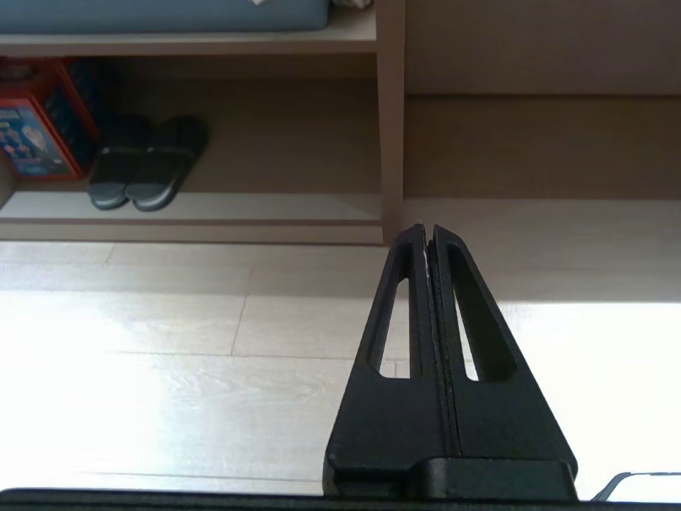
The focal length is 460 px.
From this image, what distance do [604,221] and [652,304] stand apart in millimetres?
208

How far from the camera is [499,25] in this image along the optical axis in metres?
1.071

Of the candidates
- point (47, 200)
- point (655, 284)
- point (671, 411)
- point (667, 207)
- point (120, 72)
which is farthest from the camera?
point (120, 72)

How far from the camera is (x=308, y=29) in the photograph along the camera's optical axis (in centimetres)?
64.0

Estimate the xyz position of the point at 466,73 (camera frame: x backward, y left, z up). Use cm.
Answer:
(-117.4, -33.0, 47.5)

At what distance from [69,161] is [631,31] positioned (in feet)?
4.245

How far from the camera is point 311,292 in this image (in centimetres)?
89.3

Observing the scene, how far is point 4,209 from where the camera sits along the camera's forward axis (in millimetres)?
1008

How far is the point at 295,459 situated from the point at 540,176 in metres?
0.780

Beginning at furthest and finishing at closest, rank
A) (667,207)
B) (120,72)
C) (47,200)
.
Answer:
1. (120,72)
2. (47,200)
3. (667,207)

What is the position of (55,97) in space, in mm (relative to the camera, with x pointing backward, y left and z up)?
(-956, 551, 308)

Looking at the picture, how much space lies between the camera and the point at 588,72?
112.4cm

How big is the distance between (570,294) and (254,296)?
59.9 centimetres

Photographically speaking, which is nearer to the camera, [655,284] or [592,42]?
[655,284]

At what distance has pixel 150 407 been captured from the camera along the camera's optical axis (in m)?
0.786

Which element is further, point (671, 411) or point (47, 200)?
point (47, 200)

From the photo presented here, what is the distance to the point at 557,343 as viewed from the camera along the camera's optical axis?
77.1 centimetres

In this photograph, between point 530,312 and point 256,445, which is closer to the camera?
point 256,445

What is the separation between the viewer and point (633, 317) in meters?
0.781

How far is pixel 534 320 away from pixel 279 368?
46.1 cm

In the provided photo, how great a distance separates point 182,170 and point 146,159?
7.8 cm

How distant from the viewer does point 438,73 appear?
118.5 cm

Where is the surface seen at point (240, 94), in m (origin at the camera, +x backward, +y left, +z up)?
(-1.184, 0.246, 0.402)
